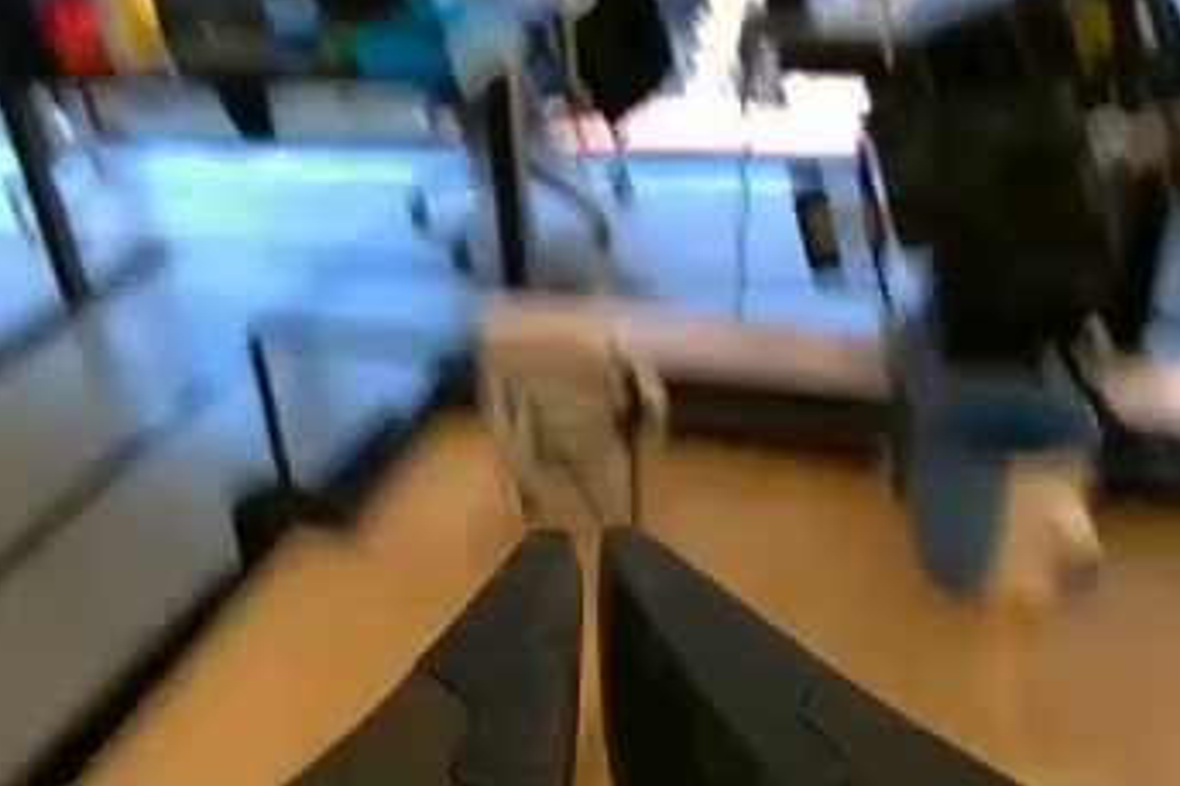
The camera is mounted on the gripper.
Question: Trimming one side off the image so that the blue mug is cut out, which side goes, the left or right?
Answer: right

Question: If the camera pans steadily, which direction, right or left, makes the blue mug drop out of view soonest?
Answer: left

